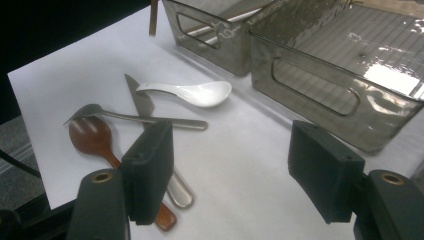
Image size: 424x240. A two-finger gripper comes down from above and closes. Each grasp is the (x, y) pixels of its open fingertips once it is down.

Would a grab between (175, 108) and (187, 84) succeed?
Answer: Yes

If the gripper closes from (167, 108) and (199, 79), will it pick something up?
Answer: Yes

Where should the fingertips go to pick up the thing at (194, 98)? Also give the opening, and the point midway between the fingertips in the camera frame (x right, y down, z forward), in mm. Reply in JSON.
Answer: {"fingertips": [[175, 109], [187, 84]], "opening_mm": 44, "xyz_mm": [-38, -32, 278]}

